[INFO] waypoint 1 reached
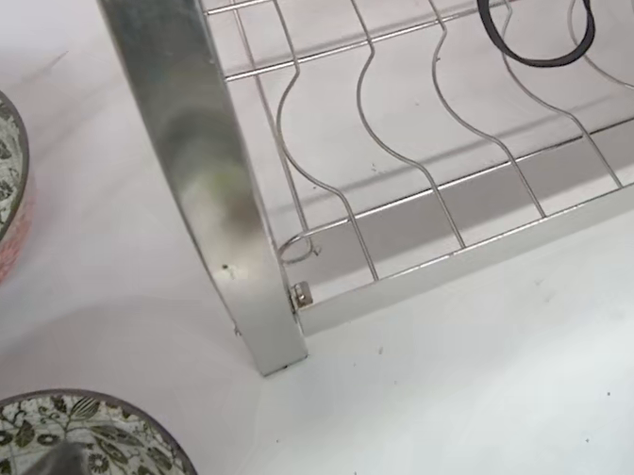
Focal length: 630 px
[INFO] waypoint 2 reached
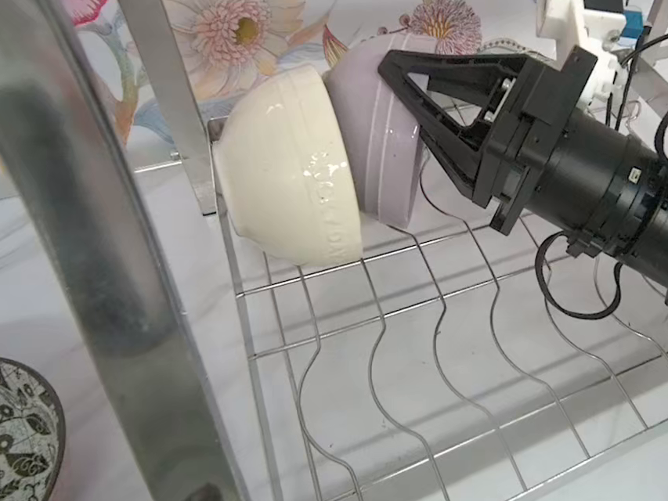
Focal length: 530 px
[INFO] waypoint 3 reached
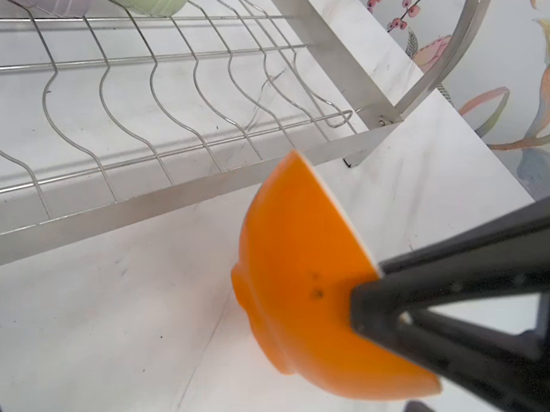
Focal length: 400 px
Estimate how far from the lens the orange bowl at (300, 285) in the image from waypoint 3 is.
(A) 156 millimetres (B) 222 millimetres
(A)

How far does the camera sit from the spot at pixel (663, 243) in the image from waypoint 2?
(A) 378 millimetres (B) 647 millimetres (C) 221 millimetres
(C)

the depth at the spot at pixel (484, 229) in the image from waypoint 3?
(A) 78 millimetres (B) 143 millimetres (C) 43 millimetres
(B)

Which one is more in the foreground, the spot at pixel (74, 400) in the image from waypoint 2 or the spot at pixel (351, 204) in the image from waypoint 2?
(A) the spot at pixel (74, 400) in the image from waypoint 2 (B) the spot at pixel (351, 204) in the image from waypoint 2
(B)

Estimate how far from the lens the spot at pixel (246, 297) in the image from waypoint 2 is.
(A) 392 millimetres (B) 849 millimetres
(A)

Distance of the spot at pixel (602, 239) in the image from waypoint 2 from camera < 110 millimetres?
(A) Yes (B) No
(B)

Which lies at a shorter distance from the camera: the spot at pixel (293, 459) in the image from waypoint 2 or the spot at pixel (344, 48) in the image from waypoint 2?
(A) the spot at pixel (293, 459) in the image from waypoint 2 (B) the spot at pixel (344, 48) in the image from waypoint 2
(A)

